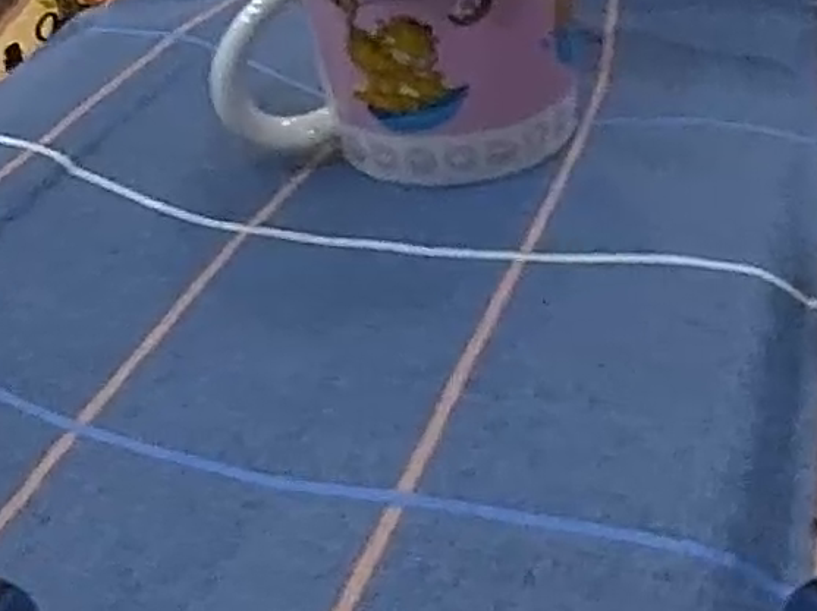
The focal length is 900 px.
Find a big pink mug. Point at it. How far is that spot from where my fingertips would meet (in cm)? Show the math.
Where the fingertips would meet: at (405, 567), depth ≈ 13.1 cm
Big pink mug: at (436, 35), depth ≈ 25.1 cm
Forward = object depth - fingertip depth = 25.1 - 13.1 = 12.0 cm
Right of the fingertips ≈ 0.9 cm
Down from the fingertips ≈ -12.1 cm
Distance = sqrt(forward^2 + right^2 + down^2) = sqrt(12.0^2 + 0.9^2 + (-12.1)^2) = 17.1 cm
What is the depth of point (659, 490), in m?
0.177
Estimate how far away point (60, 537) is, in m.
0.181
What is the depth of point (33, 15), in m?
1.658
